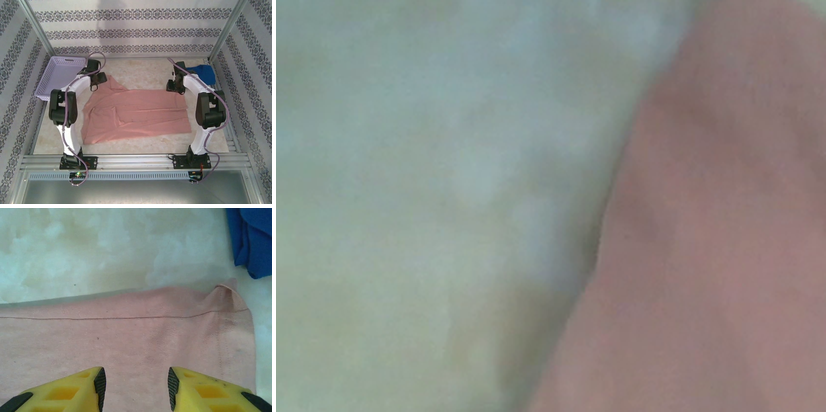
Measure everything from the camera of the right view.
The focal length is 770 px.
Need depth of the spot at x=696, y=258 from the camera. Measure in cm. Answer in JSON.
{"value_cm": 17.2}

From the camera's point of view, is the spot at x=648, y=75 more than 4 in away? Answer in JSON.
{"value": true}

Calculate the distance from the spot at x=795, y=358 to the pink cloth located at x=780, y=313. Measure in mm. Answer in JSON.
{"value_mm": 11}

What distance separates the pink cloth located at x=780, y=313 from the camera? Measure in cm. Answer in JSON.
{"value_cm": 17.1}

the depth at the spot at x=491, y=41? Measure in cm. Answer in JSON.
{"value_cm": 17.6}

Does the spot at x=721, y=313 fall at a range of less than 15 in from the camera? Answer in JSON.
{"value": true}

